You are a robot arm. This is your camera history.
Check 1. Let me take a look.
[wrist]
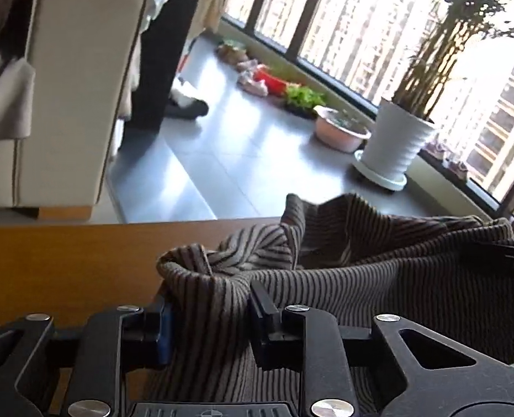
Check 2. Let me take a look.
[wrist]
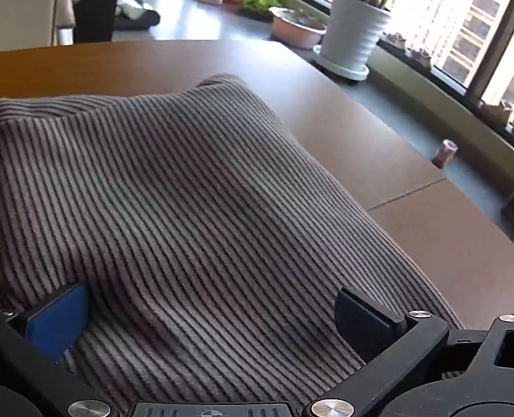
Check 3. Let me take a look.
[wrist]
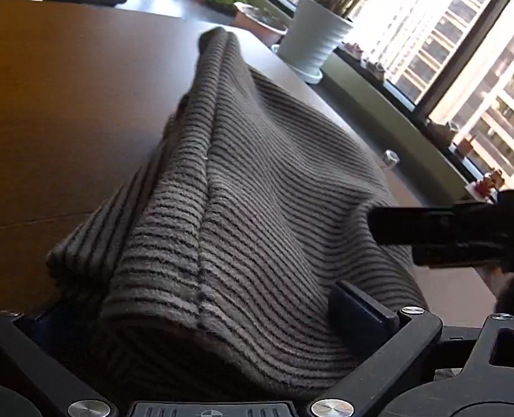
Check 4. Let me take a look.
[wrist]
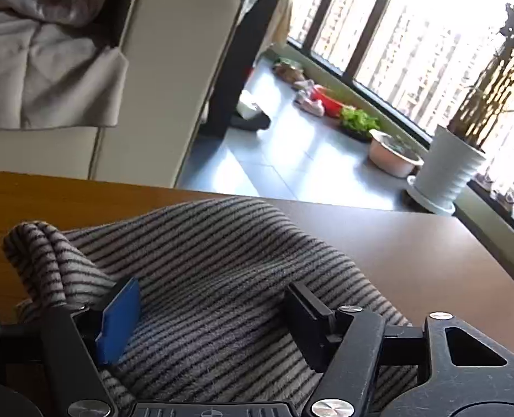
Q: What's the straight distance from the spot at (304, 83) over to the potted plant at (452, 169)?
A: Approximately 5.0 ft.
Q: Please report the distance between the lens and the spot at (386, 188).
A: Approximately 6.9 ft.
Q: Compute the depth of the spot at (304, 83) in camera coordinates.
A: It's roughly 10.1 ft from the lens.
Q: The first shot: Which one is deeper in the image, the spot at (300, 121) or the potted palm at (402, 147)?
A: The spot at (300, 121) is more distant.
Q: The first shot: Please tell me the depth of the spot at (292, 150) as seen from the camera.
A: It's 6.8 ft away.
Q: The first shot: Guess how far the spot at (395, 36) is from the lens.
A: 7.7 ft.
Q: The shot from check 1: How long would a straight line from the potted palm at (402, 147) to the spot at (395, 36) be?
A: About 2.9 ft.
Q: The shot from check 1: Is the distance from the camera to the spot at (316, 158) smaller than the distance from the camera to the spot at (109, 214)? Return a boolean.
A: False
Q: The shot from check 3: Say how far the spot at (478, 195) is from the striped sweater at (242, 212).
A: Best guess: 6.1 ft.
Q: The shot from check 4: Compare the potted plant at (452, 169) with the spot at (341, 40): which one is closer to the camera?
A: It's the potted plant at (452, 169).
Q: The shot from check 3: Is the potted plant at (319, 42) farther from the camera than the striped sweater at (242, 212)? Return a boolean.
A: True
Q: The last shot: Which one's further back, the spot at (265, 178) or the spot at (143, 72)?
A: It's the spot at (265, 178).
